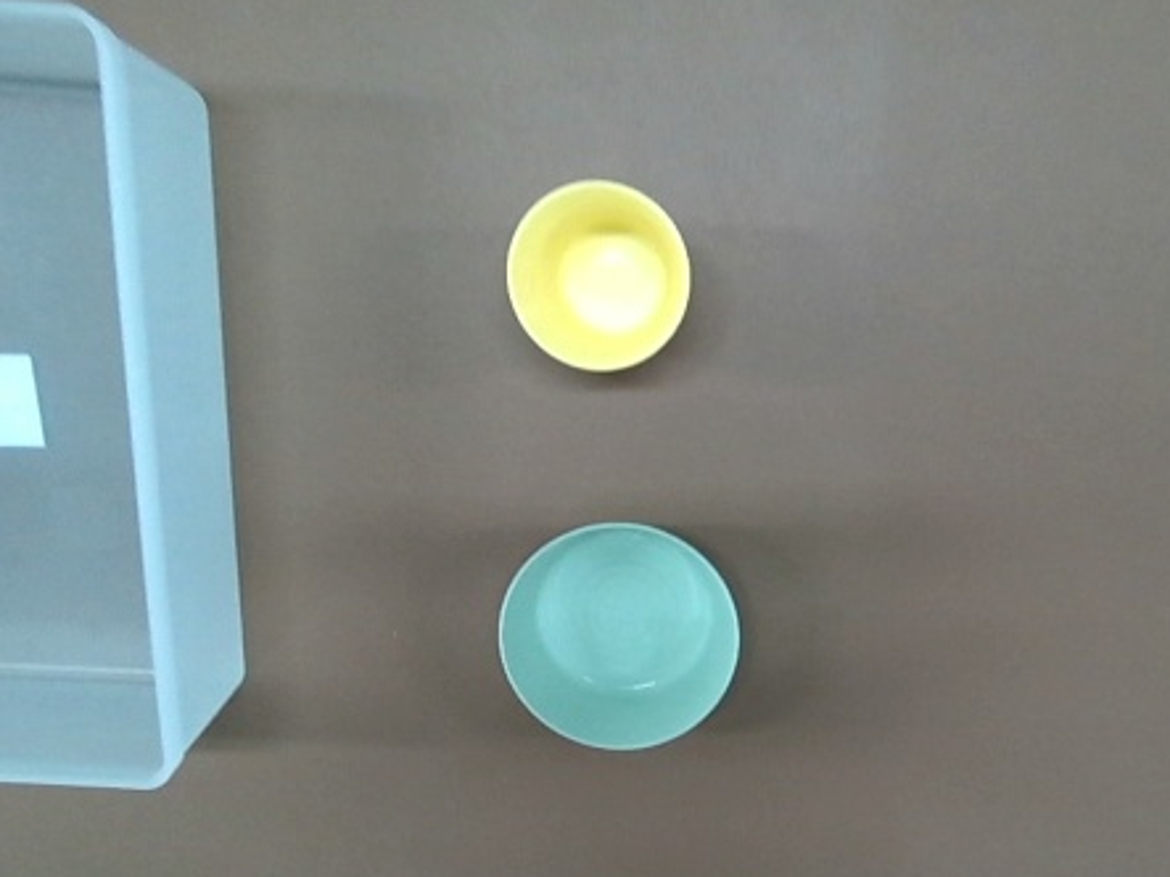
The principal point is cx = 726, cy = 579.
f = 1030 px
[request] Can you work out the 3D position of the yellow cup relative to the camera? Please use x right, y up, z backward and give the numbers in centimetres.
[reply] (-6.2, 15.3, -49.5)
